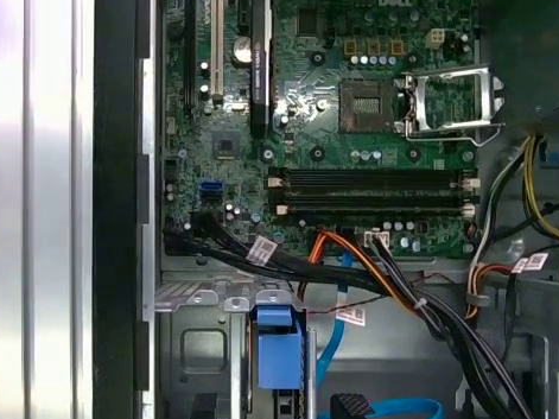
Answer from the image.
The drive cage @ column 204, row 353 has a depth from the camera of 37.0 centimetres.
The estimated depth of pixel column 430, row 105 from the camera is 38.2 centimetres.
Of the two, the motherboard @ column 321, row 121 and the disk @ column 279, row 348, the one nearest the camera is the disk.
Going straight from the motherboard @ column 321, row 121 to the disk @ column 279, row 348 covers 20.5 centimetres.
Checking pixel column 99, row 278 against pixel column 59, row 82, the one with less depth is pixel column 99, row 278.
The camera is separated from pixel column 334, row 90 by 37.7 centimetres.
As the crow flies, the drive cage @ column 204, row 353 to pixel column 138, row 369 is 16.9 centimetres.
